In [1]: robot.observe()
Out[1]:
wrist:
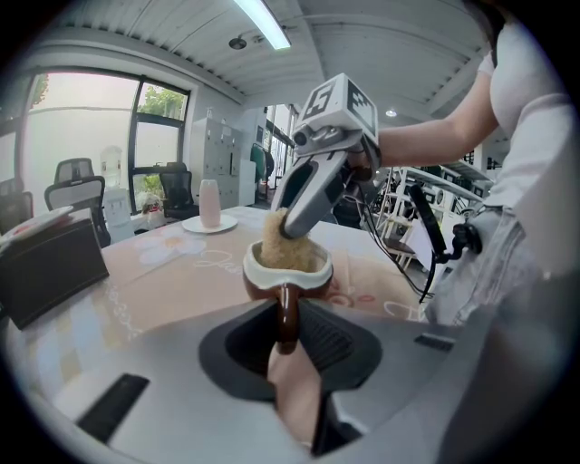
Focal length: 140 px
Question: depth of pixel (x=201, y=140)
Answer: about 1688 mm

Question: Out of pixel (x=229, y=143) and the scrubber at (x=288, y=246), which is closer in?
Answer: the scrubber at (x=288, y=246)

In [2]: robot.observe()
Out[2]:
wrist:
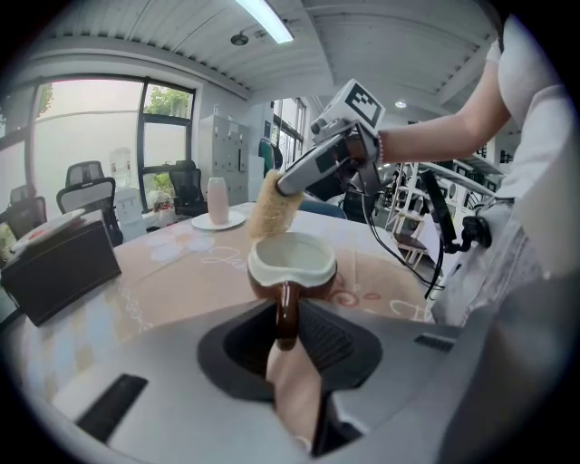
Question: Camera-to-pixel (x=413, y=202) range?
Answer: about 1680 mm

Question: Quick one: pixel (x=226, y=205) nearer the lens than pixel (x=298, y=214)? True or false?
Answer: true

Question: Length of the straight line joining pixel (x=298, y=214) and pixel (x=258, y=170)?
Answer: about 2776 mm

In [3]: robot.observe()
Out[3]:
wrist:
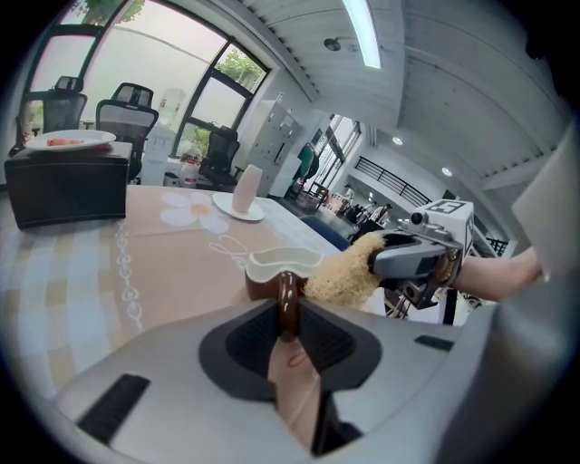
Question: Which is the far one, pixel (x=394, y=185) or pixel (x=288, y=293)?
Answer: pixel (x=394, y=185)

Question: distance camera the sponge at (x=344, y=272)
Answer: about 111 mm

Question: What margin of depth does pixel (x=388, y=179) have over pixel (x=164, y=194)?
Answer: about 3838 mm

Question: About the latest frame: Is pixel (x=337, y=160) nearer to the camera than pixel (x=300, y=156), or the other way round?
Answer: pixel (x=300, y=156)

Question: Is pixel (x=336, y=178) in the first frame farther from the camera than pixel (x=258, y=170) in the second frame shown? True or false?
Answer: false

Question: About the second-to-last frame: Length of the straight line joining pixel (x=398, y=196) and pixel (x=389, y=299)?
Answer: about 2524 mm

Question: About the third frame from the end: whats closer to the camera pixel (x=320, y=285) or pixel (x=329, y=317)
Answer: pixel (x=329, y=317)

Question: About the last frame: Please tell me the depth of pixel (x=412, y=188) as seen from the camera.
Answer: about 3687 mm

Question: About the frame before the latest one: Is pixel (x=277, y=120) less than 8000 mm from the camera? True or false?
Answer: true

